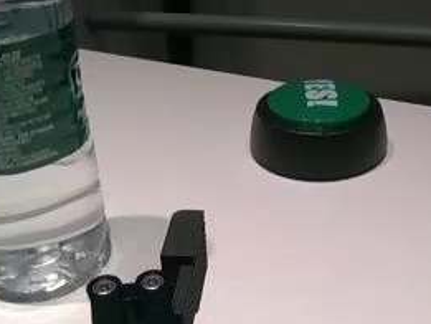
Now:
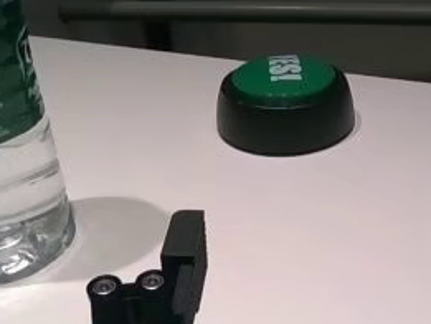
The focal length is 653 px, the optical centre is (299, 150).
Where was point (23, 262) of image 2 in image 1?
[61, 280]
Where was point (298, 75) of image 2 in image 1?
[334, 101]
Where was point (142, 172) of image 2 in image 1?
[176, 192]
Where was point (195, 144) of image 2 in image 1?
[228, 166]
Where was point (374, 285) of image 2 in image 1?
[410, 319]
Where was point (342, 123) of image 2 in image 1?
[375, 150]
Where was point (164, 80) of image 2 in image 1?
[195, 97]
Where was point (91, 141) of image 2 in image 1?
[124, 157]
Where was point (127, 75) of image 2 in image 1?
[159, 91]
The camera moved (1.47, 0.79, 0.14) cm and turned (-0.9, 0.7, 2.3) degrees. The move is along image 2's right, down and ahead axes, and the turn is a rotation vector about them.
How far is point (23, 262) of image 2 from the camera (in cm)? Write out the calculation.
Match in image 1: (61, 280)
Lens distortion: small
With the camera's turn undone = (61, 280) rotated by (0.9, -0.7, -2.3) degrees = (58, 280)
Parallax in x = 58 - 23 = 35 px
Pixels from centre = 58 - 299 = -241 px
Depth = (focal length · move right - pixels from centre · move ahead) / parallax = (653 · 1.47 - (-241) · 0.14) / 35 = (959.91 - (-33.74)) / 35 = 993.65 / 35 = 28.4 cm
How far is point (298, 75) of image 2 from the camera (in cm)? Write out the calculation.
Match in image 1: (334, 101)
Lens distortion: small
With the camera's turn undone = (334, 101) rotated by (0.9, -0.7, -2.3) degrees = (324, 89)
Parallax in x = 324 - 298 = 26 px
Pixels from centre = 324 - 299 = 25 px
Depth = (focal length · move right - pixels from centre · move ahead) / parallax = (653 · 1.47 - 25 · 0.14) / 26 = (959.91 - 3.5) / 26 = 956.41 / 26 = 36.8 cm
